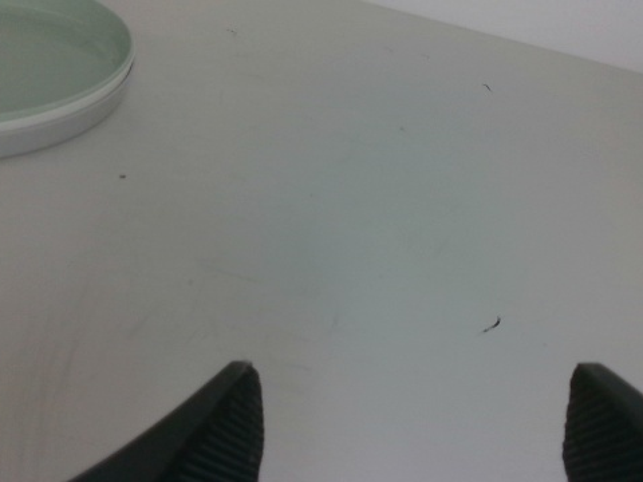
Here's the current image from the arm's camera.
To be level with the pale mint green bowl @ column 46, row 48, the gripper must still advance 31.8 centimetres.
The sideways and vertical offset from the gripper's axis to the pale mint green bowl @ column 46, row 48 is 23.3 centimetres to the left and 5.4 centimetres up.
